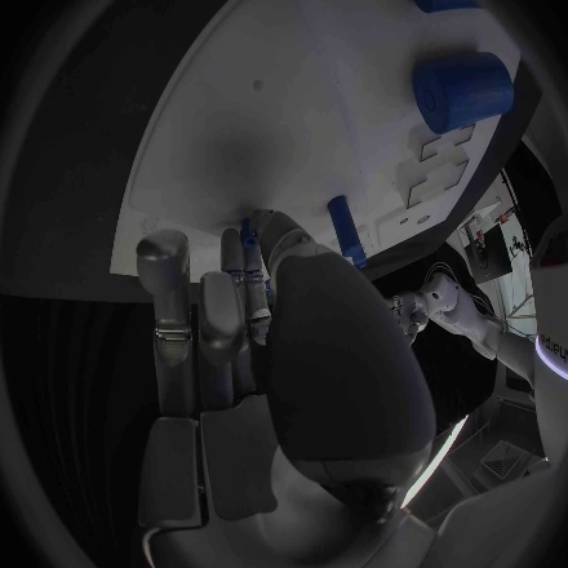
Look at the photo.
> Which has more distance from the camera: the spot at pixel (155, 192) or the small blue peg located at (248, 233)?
small blue peg located at (248, 233)
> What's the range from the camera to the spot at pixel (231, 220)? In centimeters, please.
10.6
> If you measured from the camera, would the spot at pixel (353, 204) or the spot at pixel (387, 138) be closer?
spot at pixel (387, 138)
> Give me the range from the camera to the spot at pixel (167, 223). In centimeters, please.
10.1
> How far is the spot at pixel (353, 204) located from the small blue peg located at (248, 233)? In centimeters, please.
8.7
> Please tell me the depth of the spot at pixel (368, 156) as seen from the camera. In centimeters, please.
10.4
